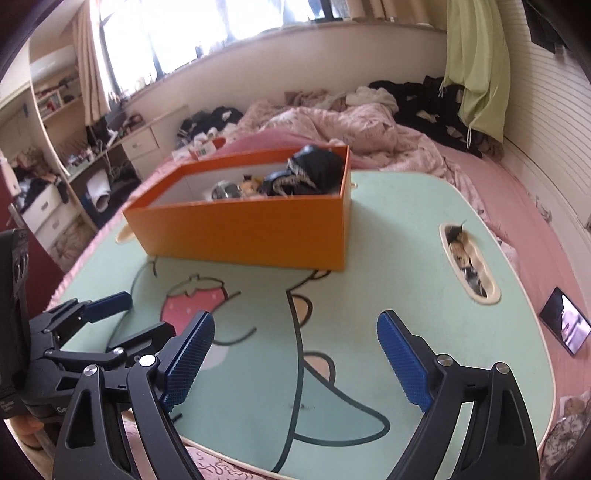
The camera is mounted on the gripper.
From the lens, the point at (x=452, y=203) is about 23.2cm away.
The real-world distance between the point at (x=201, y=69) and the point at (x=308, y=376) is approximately 173.3cm.
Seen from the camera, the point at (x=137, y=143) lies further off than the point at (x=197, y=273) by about 92.7cm.
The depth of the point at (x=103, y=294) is 20.4cm.
